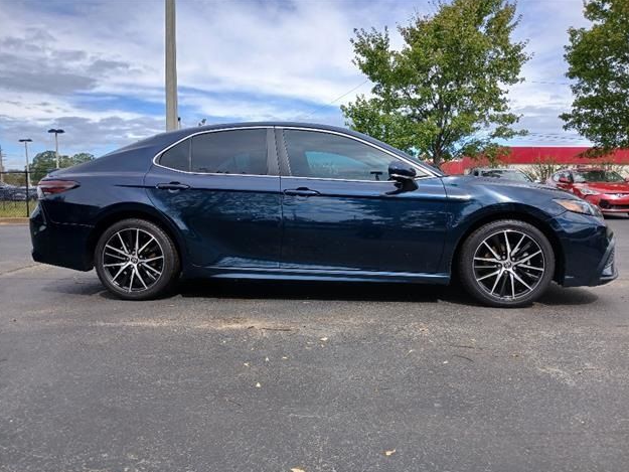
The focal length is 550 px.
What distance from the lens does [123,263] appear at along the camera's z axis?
4.79 metres

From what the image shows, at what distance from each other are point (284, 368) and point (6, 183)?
2639cm

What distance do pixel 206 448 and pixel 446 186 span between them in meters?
2.89

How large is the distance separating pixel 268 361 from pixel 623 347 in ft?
7.65

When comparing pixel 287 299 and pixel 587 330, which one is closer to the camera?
pixel 587 330

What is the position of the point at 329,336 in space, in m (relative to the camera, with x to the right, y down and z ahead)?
(0.11, 0.71, 3.86)

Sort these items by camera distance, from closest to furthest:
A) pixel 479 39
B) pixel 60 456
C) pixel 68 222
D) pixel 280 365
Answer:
pixel 60 456, pixel 280 365, pixel 68 222, pixel 479 39

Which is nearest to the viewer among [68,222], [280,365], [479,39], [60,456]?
[60,456]

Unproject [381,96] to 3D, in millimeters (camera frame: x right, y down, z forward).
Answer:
(2427, -5036, 19730)

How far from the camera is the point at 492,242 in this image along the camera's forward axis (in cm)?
452

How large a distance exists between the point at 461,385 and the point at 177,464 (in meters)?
1.57

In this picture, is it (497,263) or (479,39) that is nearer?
(497,263)

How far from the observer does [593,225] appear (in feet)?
14.4

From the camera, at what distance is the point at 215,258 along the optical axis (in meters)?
4.66

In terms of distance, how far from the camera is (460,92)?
18806 millimetres

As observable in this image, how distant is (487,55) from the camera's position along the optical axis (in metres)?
19.4

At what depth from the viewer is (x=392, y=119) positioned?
18931mm

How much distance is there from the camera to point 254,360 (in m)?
3.44

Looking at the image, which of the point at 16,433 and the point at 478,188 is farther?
the point at 478,188

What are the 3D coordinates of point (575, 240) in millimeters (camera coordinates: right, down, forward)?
(2084, 32, 4377)

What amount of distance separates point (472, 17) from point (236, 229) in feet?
56.0

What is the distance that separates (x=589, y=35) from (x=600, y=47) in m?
0.58

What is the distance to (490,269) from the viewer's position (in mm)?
4529
